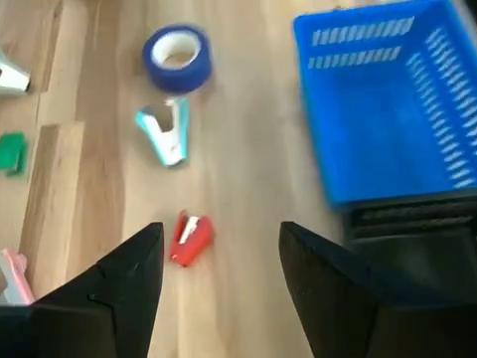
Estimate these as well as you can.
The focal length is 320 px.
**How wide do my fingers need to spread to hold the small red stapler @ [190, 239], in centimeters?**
2.5cm

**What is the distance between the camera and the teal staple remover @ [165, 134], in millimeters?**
269mm

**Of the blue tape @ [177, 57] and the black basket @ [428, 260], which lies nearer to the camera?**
the black basket

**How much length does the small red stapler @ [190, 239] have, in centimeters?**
3.8cm

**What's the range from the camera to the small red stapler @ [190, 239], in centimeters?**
23.4cm

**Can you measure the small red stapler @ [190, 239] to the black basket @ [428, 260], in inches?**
6.5in

